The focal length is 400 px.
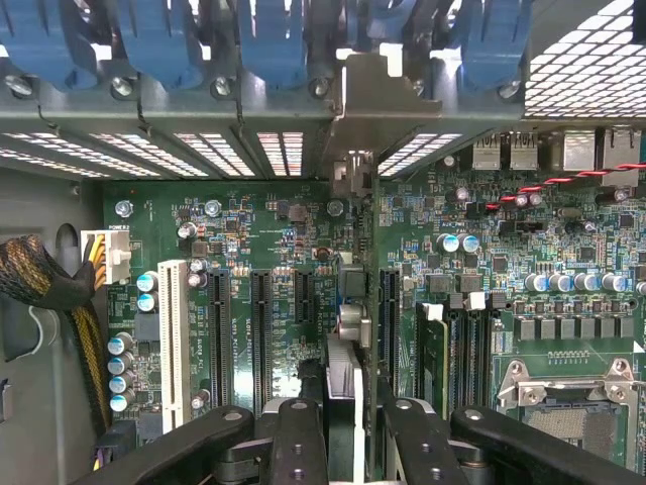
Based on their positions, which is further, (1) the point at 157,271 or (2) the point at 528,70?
(1) the point at 157,271

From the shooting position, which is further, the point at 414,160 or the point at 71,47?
the point at 414,160

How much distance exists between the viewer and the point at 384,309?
0.632 ft

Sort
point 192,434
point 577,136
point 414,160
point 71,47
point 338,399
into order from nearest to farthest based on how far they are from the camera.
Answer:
1. point 71,47
2. point 192,434
3. point 338,399
4. point 414,160
5. point 577,136

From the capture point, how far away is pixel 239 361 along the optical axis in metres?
0.193

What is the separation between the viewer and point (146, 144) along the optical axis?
0.359 ft

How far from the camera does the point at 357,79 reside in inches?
3.27

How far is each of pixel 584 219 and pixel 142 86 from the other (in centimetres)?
20.4

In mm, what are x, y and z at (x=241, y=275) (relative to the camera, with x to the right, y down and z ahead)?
(-39, 13, 192)

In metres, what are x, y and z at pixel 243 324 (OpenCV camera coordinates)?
(-0.038, 0.038, 0.193)

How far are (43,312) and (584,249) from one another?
0.244m

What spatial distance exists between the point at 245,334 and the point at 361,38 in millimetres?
149

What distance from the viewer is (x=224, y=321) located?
0.627 ft

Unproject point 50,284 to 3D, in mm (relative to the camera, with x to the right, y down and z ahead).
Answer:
(-86, 12, 125)

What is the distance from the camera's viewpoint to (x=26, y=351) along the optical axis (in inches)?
5.66

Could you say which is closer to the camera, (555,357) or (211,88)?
(211,88)

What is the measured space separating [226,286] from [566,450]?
0.479ft

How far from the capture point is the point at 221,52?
0.080 metres

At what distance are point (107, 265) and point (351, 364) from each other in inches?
4.35

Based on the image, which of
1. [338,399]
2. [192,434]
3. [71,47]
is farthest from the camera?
[338,399]

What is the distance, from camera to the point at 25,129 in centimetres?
9.1

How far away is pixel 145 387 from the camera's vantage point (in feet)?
0.628

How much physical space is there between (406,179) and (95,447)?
18.6 cm
